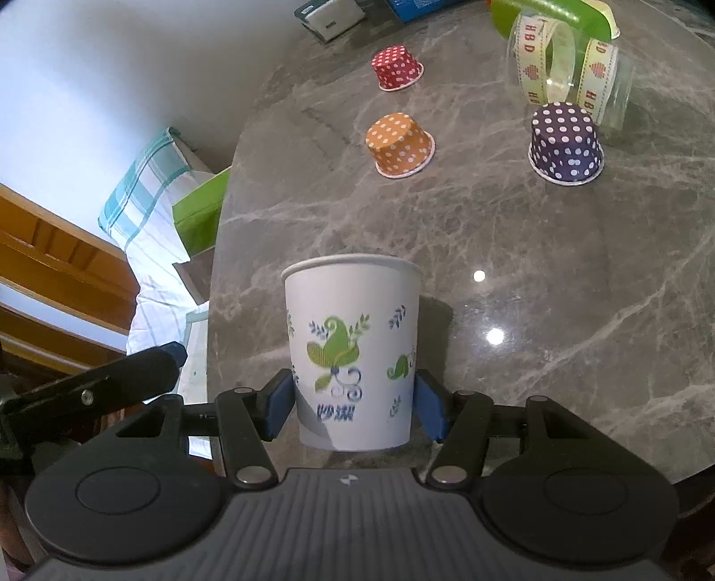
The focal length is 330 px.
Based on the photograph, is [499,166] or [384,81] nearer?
[499,166]

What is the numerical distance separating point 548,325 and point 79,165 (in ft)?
3.736

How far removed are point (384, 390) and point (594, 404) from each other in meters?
0.099

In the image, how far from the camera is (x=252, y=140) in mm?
410

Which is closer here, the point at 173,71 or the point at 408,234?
the point at 408,234

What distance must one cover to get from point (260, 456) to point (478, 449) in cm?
4.7

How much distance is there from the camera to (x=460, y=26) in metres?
0.267

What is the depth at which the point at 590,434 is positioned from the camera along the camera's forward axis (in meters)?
0.061

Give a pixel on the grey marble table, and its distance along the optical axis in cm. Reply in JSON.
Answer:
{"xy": [559, 313], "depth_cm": 14.0}

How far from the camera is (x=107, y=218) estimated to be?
0.798 meters

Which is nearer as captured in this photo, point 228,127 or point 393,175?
point 393,175

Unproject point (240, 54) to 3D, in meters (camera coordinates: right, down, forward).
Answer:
(-0.238, -0.513, 0.540)

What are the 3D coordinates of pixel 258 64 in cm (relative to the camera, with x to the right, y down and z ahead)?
(-20.4, -50.0, 57.1)

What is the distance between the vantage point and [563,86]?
0.438ft

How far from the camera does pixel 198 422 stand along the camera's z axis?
0.292ft

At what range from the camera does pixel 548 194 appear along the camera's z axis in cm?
16.2

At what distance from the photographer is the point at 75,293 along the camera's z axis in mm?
1488

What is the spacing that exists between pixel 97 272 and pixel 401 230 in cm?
202.4
